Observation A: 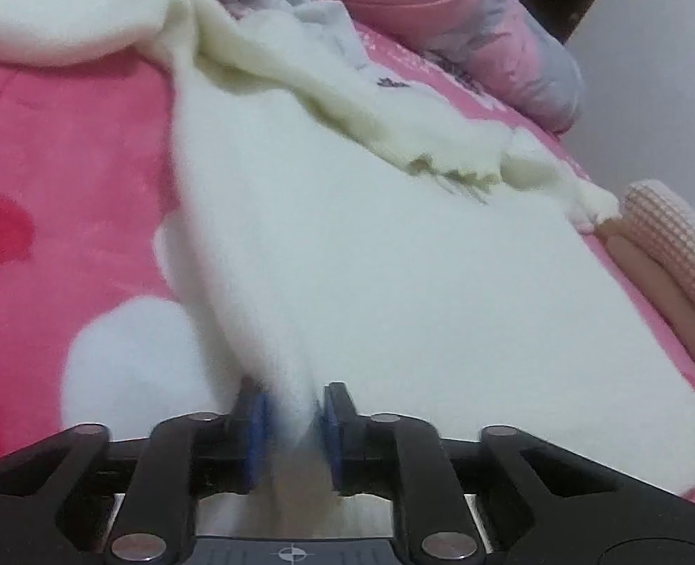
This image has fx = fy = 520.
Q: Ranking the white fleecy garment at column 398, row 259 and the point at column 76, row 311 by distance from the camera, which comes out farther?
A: Of the white fleecy garment at column 398, row 259 and the point at column 76, row 311, the one farther from the camera is the white fleecy garment at column 398, row 259.
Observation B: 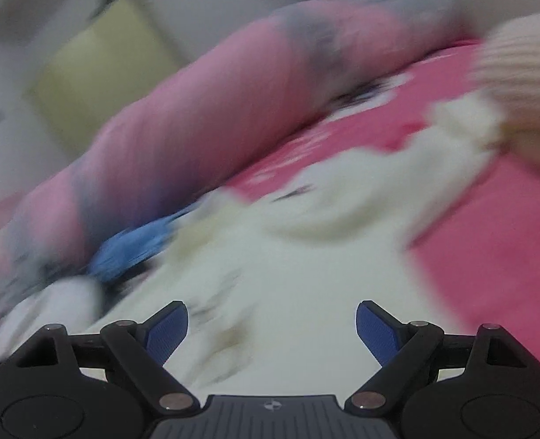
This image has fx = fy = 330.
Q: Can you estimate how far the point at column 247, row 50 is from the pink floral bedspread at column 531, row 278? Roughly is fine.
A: As the crow flies, the pink floral bedspread at column 531, row 278 to the point at column 247, row 50 is 65 cm.
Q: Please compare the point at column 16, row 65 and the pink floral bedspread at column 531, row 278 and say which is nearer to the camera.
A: Between the pink floral bedspread at column 531, row 278 and the point at column 16, row 65, the nearer to the camera turns out to be the pink floral bedspread at column 531, row 278.
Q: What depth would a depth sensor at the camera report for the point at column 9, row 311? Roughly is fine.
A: The camera sees the point at column 9, row 311 at a depth of 51 cm.
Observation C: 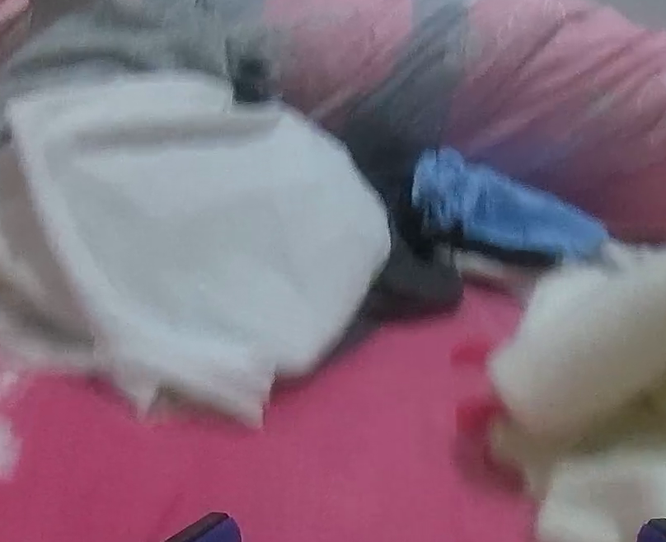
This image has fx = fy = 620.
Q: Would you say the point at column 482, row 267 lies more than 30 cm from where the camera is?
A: Yes.
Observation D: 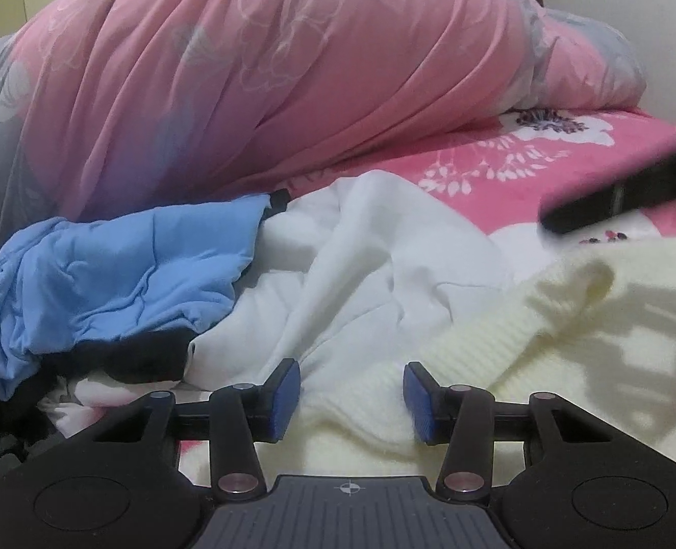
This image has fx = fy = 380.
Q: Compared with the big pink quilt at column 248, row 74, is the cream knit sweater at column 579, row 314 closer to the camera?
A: Yes.
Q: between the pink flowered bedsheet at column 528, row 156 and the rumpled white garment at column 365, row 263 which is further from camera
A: Between the pink flowered bedsheet at column 528, row 156 and the rumpled white garment at column 365, row 263, the more distant from the lens is the pink flowered bedsheet.
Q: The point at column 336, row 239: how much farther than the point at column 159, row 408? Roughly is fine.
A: The depth offset of the point at column 336, row 239 relative to the point at column 159, row 408 is 11 cm.
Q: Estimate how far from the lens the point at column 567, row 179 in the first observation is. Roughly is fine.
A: The estimated depth of the point at column 567, row 179 in the first observation from the camera is 62 cm.
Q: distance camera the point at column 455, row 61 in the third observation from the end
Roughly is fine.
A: The range from the camera to the point at column 455, row 61 in the third observation from the end is 56 cm.
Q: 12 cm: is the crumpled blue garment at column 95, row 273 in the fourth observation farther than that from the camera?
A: Yes.
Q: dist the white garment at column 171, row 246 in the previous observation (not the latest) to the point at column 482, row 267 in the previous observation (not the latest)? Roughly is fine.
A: The white garment at column 171, row 246 in the previous observation (not the latest) and the point at column 482, row 267 in the previous observation (not the latest) sit about 27 cm from each other.
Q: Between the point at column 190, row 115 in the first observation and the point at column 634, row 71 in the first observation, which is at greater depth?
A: Between the point at column 190, row 115 in the first observation and the point at column 634, row 71 in the first observation, the one lying at greater depth is the point at column 634, row 71 in the first observation.
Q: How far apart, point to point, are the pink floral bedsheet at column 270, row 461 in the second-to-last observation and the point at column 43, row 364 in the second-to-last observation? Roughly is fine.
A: The real-world distance between the pink floral bedsheet at column 270, row 461 in the second-to-last observation and the point at column 43, row 364 in the second-to-last observation is approximately 15 cm.
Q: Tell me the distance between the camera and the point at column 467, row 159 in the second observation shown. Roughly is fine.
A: Looking through the camera, the point at column 467, row 159 in the second observation shown is about 29 cm away.
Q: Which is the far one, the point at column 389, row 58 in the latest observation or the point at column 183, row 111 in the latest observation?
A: For the point at column 389, row 58 in the latest observation versus the point at column 183, row 111 in the latest observation, the deeper object is the point at column 389, row 58 in the latest observation.
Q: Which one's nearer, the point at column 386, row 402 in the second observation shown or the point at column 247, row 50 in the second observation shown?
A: Of the point at column 386, row 402 in the second observation shown and the point at column 247, row 50 in the second observation shown, the camera is closer to the point at column 386, row 402 in the second observation shown.
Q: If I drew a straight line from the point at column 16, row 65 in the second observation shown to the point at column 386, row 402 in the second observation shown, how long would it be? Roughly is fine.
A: In the real scene, the point at column 16, row 65 in the second observation shown and the point at column 386, row 402 in the second observation shown are separated by 298 cm, point to point.
